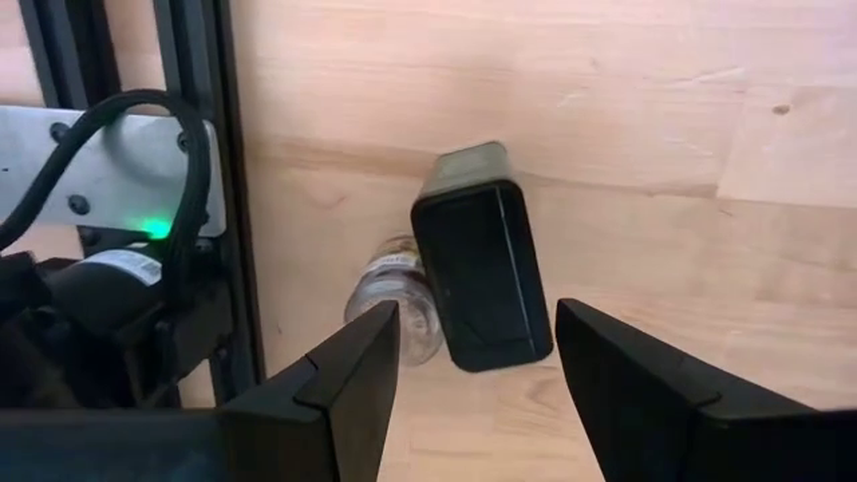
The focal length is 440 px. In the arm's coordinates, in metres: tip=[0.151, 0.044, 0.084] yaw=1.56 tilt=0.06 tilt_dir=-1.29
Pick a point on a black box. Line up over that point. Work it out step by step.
Black box: pixel (482, 273)
Where the gripper would land: (470, 290)
Error right in the image: about 0.003 m
Error up in the image: about 0.005 m
Image right, in the arm's axes = (cos(yaw), sin(yaw)) = (cos(1.56), sin(1.56)) = (0.011, 1.000)
Image up, in the arm's axes = (-sin(yaw), cos(yaw)) = (-1.000, 0.011)
Move = error right * image right + error up * image up = 0.003 * (0.011, 1.000) + 0.005 * (-1.000, 0.011) = (-0.005, 0.003) m
Goal = tip + move = (0.151, 0.044) + (-0.005, 0.003) = (0.146, 0.047) m
Distance to move = sqrt((-0.005)^2 + 0.003^2) = 0.006 m
Already lined up (within 0.02 m)? 0.006 < 0.02, so yes
